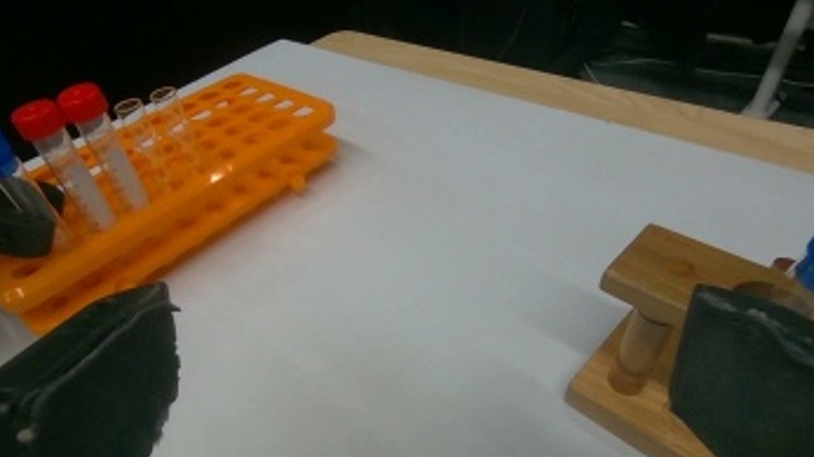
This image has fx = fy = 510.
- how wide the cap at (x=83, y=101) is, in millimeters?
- approx. 19 mm
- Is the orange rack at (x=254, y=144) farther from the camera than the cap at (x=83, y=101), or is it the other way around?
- the orange rack
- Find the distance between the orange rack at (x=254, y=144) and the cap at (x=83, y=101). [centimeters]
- approx. 11.2 cm
